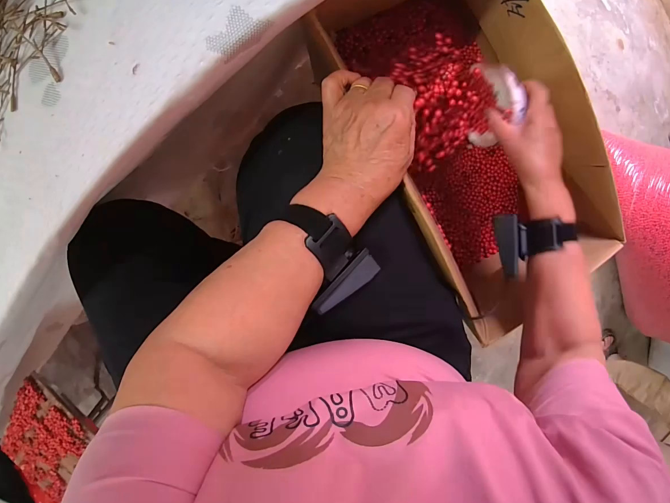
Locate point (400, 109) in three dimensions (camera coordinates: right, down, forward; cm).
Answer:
(5.5, -11.7, 27.0)

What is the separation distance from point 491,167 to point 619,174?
0.613 metres

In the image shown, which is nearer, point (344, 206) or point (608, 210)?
point (344, 206)

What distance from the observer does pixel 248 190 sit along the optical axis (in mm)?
369

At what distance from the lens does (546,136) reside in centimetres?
32.6

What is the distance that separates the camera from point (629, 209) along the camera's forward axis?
734mm

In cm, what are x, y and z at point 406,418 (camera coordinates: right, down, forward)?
(4.3, 10.2, 19.3)

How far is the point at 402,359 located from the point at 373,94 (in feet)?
0.746

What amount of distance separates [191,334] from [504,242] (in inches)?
12.63

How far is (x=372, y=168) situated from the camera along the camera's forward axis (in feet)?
0.937

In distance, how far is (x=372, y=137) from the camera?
0.280 m

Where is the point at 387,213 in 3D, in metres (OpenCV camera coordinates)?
(0.052, -0.037, 0.343)

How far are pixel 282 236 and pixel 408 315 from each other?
0.144m

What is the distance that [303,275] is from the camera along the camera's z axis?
25.7 centimetres

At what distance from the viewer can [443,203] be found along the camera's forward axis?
580 mm

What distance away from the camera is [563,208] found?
313 millimetres

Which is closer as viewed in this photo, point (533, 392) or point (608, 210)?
point (533, 392)

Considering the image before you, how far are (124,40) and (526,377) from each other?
0.448 m

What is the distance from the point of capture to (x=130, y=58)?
16.7 cm

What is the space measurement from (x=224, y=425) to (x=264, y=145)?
0.887ft
